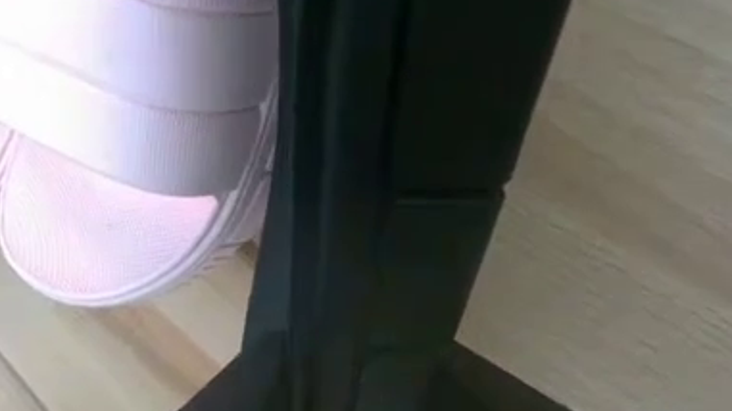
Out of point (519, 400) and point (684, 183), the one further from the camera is point (684, 183).
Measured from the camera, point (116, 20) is 14.3 centimetres away.
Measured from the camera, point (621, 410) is 14.3 centimetres away.
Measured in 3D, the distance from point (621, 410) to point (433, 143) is 10.6 centimetres.
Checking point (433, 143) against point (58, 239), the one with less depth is point (433, 143).
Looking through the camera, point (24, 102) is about 16.0 centimetres away.
